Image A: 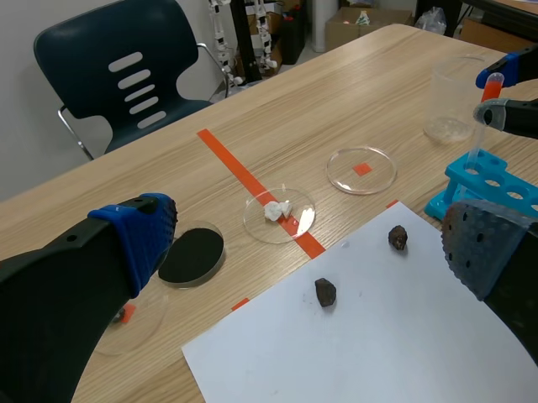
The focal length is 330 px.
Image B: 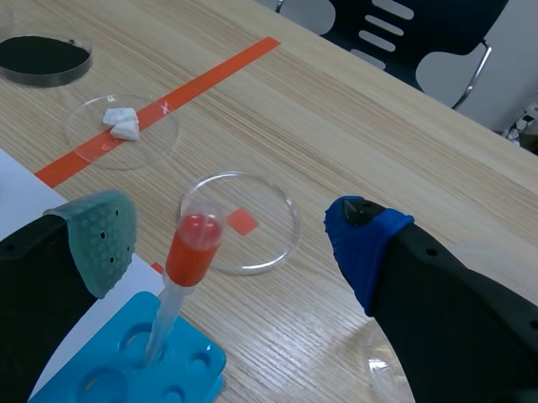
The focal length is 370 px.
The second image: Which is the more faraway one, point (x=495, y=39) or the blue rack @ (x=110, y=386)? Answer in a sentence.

From the camera's viewpoint, the farther of point (x=495, y=39) and the blue rack @ (x=110, y=386) is point (x=495, y=39).

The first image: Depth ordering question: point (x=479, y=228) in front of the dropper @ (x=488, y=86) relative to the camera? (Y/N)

Y

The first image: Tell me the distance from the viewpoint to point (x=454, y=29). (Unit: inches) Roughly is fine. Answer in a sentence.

The distance from the camera to point (x=454, y=29) is 80 in.

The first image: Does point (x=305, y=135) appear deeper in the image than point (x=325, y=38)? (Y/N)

N

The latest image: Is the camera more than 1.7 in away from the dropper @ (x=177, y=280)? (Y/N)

Y

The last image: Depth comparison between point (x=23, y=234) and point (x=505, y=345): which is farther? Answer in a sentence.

Checking point (x=23, y=234) against point (x=505, y=345), the farther from the camera turns out to be point (x=23, y=234).

